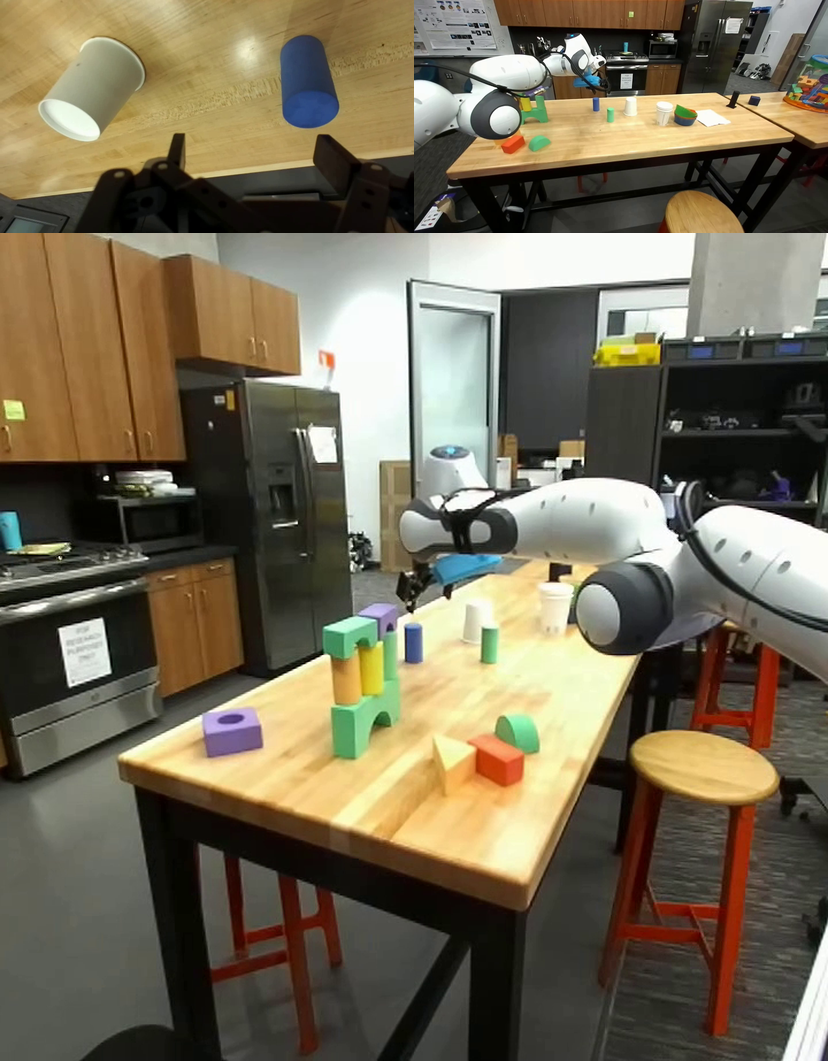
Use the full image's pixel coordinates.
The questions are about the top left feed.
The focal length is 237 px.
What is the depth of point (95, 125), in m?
0.214
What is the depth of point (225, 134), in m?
0.323
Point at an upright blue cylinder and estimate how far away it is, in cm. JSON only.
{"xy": [305, 77], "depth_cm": 16.6}
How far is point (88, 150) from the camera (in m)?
0.436
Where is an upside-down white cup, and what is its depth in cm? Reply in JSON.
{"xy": [93, 84], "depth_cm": 21.8}
